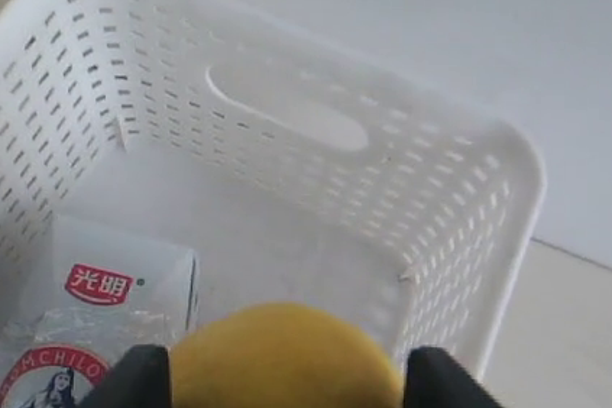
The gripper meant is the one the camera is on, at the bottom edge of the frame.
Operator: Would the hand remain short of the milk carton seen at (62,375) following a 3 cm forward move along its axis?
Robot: Yes
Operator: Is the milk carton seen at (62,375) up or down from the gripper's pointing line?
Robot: Down
